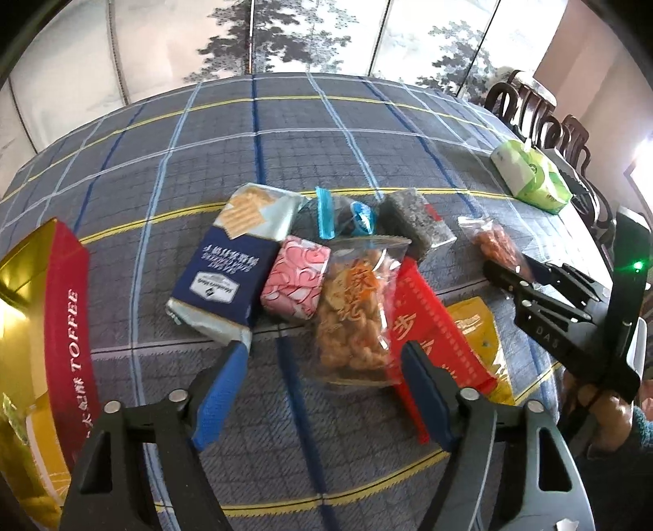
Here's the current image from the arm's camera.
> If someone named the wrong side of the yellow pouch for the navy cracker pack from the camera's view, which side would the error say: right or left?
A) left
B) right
B)
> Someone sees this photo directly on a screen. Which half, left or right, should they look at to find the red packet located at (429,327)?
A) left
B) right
B)
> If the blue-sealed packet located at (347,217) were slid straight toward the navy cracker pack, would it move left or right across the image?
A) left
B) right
A)
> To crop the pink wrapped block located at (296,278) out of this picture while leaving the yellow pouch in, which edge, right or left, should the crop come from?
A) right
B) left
B)
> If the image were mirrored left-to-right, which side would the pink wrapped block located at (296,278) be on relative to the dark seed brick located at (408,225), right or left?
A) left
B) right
B)
